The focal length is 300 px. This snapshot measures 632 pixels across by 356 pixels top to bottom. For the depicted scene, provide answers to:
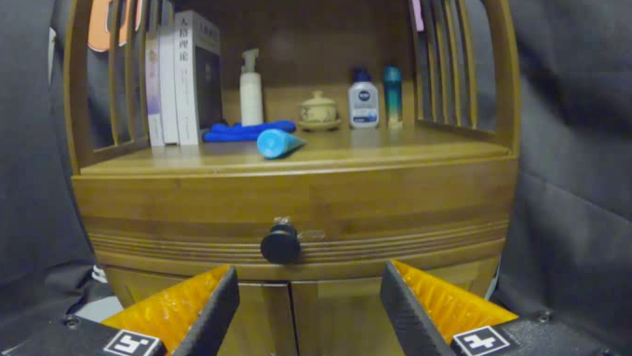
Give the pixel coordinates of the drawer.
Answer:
[302,212]

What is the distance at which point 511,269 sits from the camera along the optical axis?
81.1 cm

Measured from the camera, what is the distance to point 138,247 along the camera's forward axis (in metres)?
0.309

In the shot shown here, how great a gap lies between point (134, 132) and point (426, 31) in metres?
0.572

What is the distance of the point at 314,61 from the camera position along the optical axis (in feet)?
1.942

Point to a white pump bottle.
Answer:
(250, 87)

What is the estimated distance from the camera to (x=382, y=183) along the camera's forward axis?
0.963 feet

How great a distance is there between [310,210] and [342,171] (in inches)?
2.14

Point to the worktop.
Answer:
(357, 150)

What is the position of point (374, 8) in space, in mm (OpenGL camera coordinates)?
(134, 426, -557)

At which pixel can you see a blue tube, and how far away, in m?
(277, 143), 0.306 m

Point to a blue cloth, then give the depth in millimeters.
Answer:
[242,130], 490 millimeters

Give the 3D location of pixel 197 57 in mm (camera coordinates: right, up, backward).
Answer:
(-210, 240, -460)

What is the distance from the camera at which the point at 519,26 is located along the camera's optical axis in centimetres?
64.3

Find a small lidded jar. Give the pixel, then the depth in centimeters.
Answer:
(318,110), 54.5 centimeters

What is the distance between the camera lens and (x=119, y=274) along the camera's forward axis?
323 mm

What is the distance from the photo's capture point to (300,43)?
58.0 centimetres

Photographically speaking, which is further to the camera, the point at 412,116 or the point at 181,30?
the point at 412,116

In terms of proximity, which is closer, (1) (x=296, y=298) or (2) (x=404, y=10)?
(1) (x=296, y=298)

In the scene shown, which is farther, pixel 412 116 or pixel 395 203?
pixel 412 116

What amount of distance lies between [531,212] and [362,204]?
0.774m

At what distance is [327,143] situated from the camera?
41.1cm

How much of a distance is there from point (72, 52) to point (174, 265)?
0.331m
